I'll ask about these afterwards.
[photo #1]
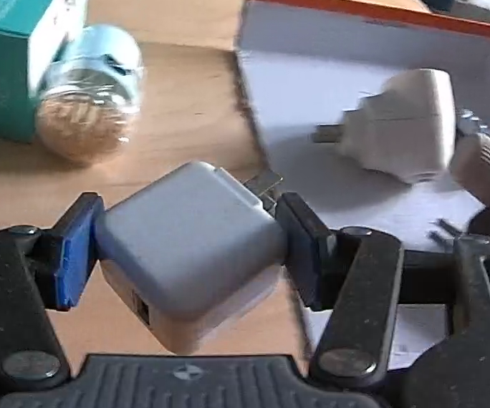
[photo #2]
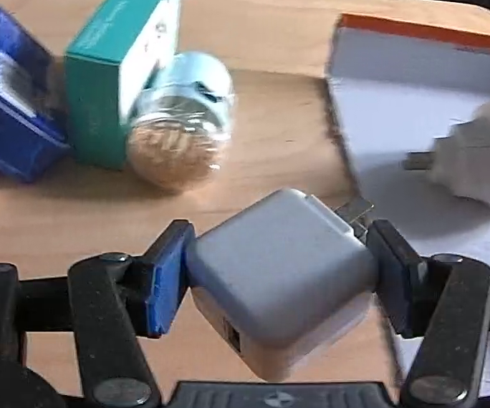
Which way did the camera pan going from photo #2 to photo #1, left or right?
right
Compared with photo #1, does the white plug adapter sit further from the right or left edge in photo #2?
left
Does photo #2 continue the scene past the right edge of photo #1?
no
